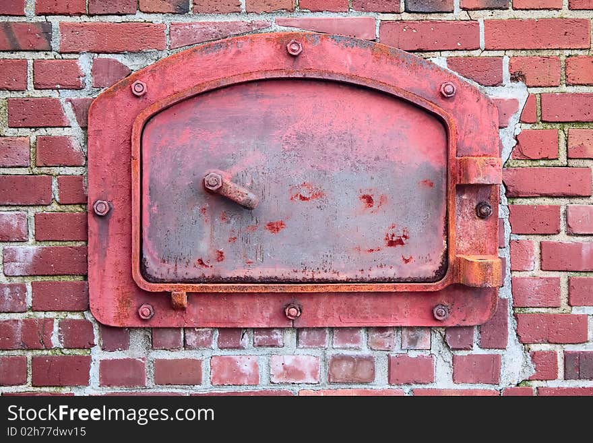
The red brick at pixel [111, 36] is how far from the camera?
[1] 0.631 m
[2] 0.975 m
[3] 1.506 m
[3] 1.506 m
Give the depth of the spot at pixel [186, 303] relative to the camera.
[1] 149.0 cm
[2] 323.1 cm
[1] 149.0 cm
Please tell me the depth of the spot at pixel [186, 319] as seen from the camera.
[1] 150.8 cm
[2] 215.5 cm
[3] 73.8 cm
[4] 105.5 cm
[1] 150.8 cm
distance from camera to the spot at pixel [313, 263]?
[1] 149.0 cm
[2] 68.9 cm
[1] 149.0 cm
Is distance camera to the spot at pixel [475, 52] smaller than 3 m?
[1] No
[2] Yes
[2] Yes
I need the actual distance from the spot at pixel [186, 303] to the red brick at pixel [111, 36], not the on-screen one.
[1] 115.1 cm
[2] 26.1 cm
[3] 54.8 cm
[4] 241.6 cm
[3] 54.8 cm
